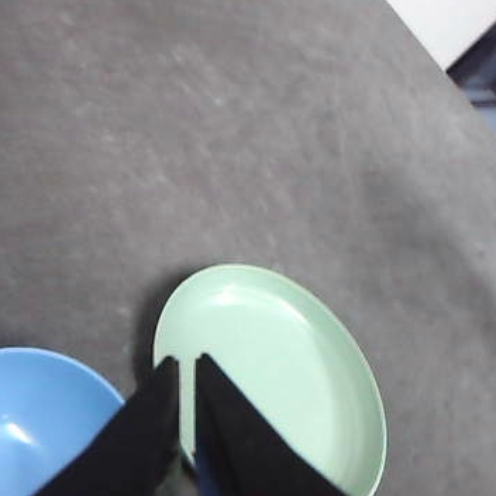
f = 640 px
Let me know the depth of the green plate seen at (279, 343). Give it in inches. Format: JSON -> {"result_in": 20.7}
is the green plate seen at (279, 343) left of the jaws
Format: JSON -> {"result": false}
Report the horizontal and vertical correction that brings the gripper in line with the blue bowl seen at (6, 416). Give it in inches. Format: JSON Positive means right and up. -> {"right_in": -4.2, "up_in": -6.5}
